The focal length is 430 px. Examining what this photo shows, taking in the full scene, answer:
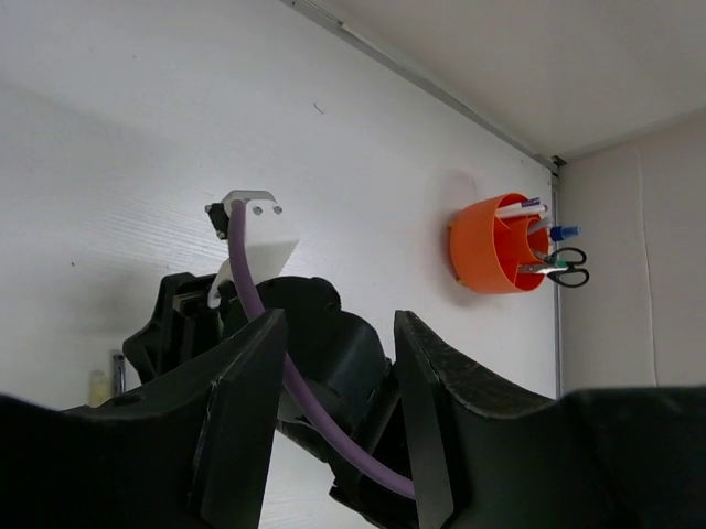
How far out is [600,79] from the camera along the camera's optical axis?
2.207 feet

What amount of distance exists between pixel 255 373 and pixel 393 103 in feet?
1.986

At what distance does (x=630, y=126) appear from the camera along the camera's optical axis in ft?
2.597

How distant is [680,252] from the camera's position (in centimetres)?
76.7

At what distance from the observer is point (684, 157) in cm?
79.0

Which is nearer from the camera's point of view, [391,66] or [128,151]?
[128,151]

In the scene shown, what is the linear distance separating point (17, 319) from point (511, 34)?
66.2 cm

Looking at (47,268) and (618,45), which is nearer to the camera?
(47,268)

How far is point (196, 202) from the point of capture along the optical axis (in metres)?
0.439

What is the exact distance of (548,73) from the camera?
2.187 ft

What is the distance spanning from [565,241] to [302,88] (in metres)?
0.676

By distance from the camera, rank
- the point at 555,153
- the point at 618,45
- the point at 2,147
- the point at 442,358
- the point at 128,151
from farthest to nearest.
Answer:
the point at 555,153, the point at 618,45, the point at 128,151, the point at 2,147, the point at 442,358

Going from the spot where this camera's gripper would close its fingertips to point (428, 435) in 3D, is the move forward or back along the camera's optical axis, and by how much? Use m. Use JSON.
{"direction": "back", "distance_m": 0.067}

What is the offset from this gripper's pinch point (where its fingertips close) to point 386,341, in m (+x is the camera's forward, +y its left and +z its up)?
(0.426, -0.046, -0.077)

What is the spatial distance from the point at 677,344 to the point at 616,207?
287 mm

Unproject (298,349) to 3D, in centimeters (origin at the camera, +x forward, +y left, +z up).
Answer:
(19.0, 2.5, -3.5)

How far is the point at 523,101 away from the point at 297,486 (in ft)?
2.274

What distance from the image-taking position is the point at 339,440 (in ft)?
0.601

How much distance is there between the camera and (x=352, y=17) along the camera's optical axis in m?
0.586

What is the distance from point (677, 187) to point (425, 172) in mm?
505

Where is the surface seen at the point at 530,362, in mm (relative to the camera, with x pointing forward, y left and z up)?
(781, -316, -166)

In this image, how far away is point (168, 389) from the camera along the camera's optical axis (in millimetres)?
79

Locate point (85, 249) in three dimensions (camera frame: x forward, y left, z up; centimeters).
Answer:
(37.3, 23.6, 1.8)

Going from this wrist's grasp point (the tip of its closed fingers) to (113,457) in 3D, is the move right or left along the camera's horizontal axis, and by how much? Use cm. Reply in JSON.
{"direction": "left", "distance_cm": 2.2}

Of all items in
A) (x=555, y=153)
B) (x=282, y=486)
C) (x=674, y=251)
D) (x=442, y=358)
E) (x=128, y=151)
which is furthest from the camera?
(x=555, y=153)

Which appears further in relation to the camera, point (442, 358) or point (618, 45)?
point (618, 45)

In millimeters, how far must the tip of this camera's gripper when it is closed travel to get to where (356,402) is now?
67
